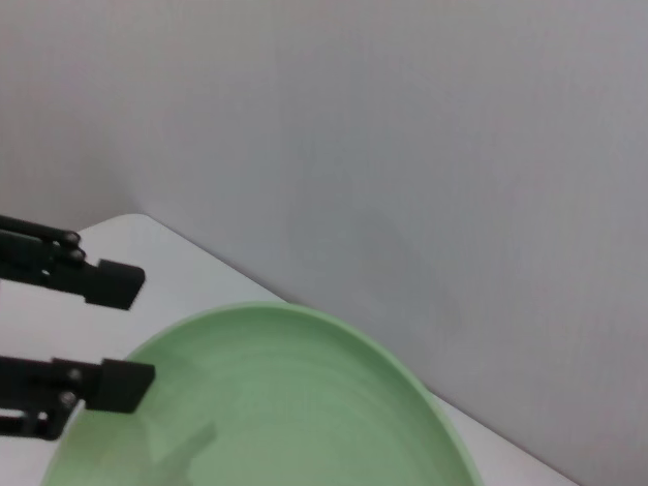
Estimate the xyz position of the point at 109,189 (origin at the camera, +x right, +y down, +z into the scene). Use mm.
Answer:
(-262, -65, 772)

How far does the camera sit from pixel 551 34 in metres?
0.32

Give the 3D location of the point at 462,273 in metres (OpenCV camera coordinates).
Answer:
(0.099, 0.022, 0.446)

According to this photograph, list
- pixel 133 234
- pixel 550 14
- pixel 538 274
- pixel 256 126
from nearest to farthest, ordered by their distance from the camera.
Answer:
pixel 550 14 < pixel 538 274 < pixel 256 126 < pixel 133 234

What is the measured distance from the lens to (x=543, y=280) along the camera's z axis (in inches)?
15.80

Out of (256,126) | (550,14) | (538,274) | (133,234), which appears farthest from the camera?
(133,234)

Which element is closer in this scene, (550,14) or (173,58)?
(550,14)

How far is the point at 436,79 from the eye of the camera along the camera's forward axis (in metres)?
0.38

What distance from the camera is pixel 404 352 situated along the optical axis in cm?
53.9

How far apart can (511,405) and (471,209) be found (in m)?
0.17

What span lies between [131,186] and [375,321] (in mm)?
354

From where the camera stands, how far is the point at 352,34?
1.308ft

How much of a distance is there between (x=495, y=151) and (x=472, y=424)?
25.4cm

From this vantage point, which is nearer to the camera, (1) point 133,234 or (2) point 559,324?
(2) point 559,324

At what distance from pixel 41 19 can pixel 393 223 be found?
45.5cm

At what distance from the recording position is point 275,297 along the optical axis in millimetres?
633

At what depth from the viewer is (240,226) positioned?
0.61 meters

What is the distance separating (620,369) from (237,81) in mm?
347

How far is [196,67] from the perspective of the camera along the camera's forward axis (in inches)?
20.78

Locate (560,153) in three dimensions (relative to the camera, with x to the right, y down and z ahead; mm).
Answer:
(131, -50, 348)

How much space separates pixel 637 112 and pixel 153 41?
1.307 feet

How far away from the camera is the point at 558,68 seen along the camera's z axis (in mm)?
321

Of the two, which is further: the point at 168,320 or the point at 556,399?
the point at 168,320
